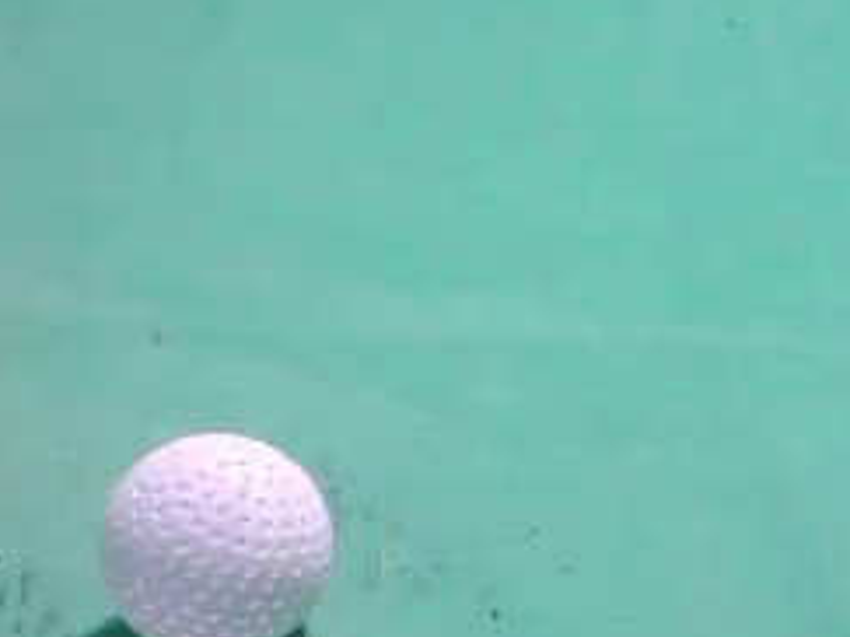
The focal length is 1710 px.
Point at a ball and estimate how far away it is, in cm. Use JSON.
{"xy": [218, 547], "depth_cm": 28.2}
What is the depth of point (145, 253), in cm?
41.1
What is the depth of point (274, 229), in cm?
42.0
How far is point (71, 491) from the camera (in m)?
0.342
